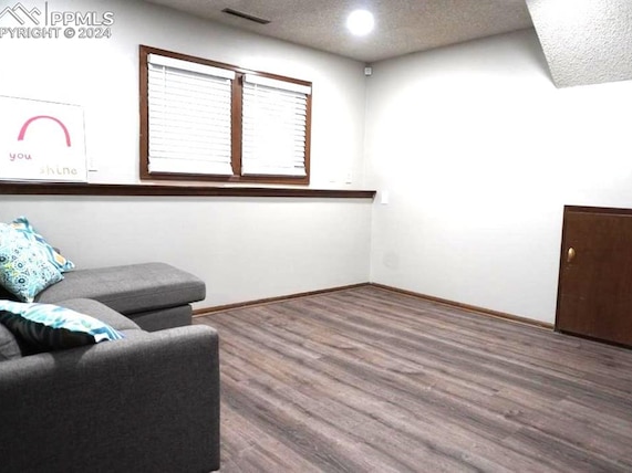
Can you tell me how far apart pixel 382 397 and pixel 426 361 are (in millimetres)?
636

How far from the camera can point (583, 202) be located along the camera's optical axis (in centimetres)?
358

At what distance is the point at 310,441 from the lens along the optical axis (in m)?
2.07

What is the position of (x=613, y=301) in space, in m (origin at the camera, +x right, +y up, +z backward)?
(2.20, -0.48, -3.42)

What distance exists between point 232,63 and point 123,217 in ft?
5.34

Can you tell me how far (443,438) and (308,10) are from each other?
3095mm

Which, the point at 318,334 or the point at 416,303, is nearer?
the point at 318,334

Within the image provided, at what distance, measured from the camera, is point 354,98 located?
511cm

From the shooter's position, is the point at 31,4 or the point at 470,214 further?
the point at 470,214

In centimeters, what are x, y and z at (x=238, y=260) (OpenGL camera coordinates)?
(-70, -21, -426)

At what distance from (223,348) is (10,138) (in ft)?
6.31

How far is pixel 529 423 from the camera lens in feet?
7.37

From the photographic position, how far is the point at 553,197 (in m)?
3.75

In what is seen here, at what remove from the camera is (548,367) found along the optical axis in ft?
9.78

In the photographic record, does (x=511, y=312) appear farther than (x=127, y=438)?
Yes

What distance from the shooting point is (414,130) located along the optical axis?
475cm

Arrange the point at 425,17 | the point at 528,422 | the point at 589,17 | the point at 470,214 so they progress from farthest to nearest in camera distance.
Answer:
the point at 470,214 → the point at 425,17 → the point at 589,17 → the point at 528,422

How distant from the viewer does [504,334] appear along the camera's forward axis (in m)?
3.65

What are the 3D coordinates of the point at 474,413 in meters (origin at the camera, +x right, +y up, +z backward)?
(0.80, -0.89, -2.34)

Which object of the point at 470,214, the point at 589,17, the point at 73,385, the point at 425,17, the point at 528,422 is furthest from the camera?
the point at 470,214

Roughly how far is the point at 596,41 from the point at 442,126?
156 cm

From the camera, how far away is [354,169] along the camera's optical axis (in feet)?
17.2

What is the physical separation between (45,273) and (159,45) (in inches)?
77.4
